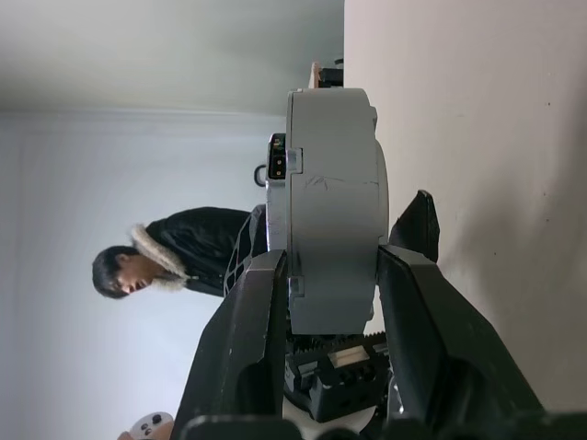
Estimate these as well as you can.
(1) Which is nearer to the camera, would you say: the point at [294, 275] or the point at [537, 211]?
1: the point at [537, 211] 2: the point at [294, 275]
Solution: 2
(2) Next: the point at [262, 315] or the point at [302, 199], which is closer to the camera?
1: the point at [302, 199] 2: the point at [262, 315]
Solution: 2
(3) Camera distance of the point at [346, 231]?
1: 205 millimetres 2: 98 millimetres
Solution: 2
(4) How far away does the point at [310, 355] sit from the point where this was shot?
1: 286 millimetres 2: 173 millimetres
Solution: 2
